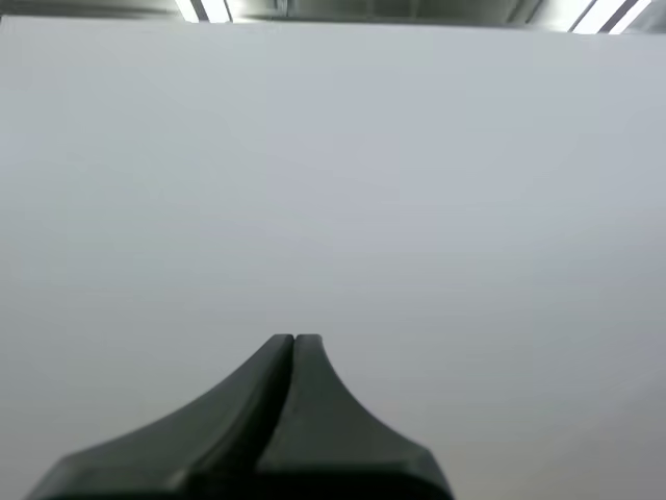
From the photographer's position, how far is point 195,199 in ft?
1.589

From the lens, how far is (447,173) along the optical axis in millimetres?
490

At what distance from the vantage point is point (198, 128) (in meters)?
0.501

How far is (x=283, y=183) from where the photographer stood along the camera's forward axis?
0.486m

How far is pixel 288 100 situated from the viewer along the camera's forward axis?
0.505m

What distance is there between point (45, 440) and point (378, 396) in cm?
36.2

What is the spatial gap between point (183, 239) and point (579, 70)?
1.762 ft

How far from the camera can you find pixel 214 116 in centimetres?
50.4

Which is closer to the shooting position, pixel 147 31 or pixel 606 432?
pixel 606 432

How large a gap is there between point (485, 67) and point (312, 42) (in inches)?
8.84

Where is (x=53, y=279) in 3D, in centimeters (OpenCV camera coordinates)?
(-33.2, 3.5, 46.3)

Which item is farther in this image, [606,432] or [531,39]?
[531,39]

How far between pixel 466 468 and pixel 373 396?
0.124 metres

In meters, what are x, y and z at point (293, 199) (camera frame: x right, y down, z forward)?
(-0.055, -0.059, 0.482)

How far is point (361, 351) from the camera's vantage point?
0.450 m

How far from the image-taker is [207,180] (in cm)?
48.9

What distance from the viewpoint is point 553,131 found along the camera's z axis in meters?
0.501

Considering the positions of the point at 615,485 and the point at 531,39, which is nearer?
the point at 615,485

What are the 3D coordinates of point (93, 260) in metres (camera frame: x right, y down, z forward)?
(-0.288, 0.014, 0.468)

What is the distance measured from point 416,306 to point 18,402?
0.450 meters

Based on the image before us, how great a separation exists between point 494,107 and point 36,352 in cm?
61.0
